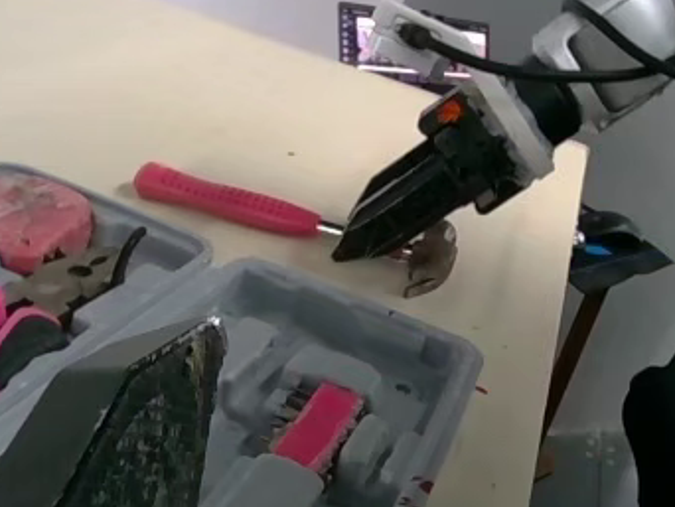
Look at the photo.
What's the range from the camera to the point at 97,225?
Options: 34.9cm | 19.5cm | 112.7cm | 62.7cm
34.9cm
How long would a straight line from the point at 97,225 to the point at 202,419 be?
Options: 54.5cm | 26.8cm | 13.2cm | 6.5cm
26.8cm
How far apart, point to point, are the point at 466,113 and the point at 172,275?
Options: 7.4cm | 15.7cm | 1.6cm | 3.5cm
15.7cm
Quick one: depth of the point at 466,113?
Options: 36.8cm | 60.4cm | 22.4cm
36.8cm
